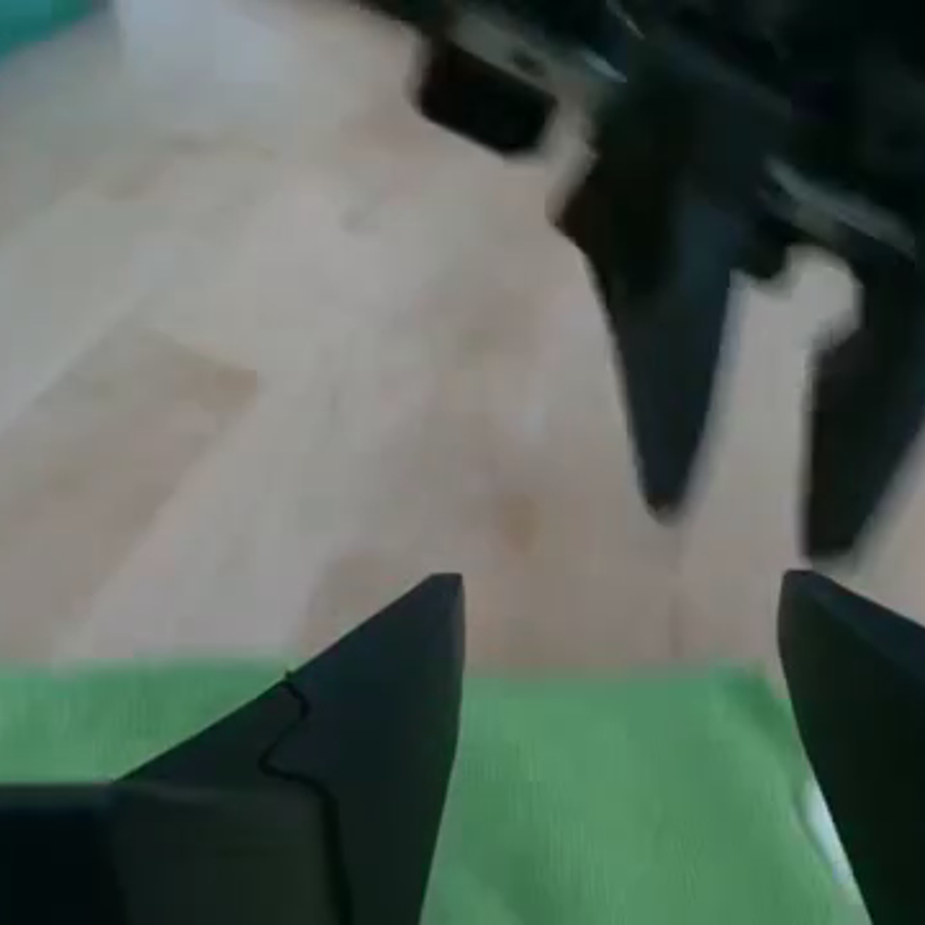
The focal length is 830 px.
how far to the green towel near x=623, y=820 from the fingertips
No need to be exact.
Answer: 11 cm
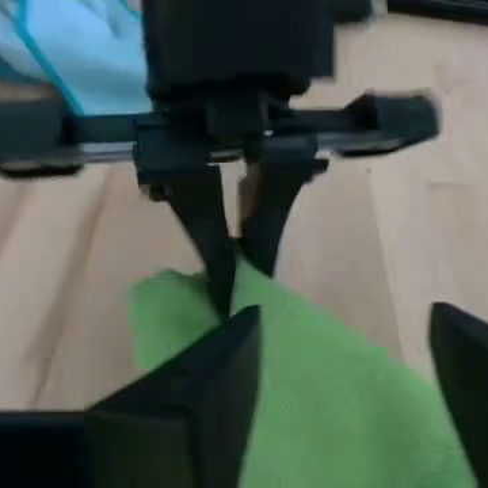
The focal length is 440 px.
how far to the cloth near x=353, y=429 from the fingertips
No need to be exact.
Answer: 12 cm
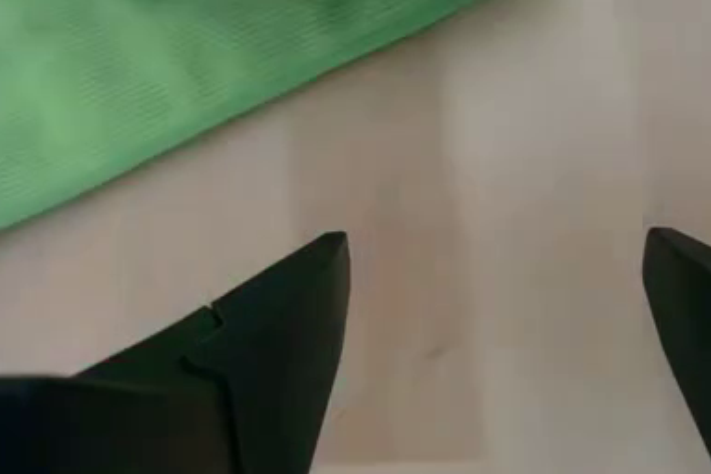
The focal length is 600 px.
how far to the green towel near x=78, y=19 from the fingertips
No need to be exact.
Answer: 16 cm
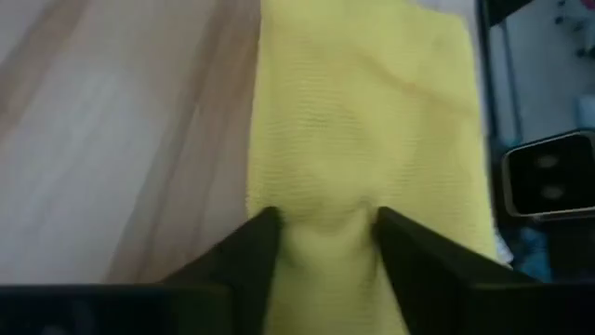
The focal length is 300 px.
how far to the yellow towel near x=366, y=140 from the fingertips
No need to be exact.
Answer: 3 cm
